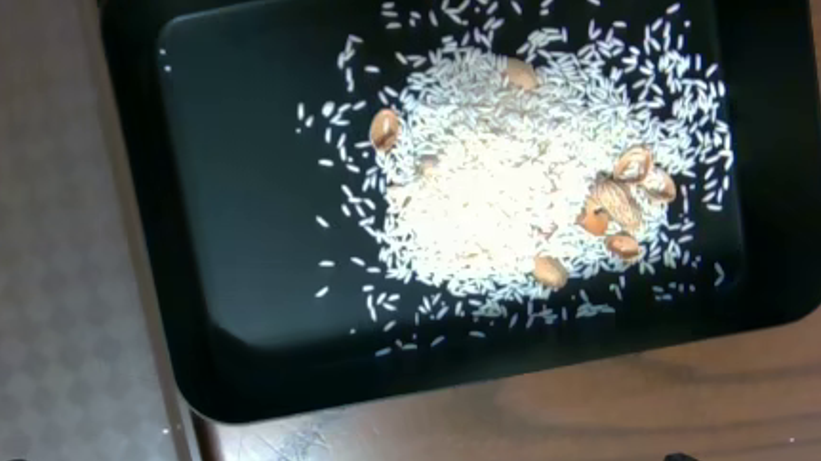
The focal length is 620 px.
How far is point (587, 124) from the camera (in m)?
0.28
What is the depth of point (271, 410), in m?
0.26
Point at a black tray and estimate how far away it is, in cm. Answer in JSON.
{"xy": [141, 197], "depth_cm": 25.6}
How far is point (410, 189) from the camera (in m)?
0.28
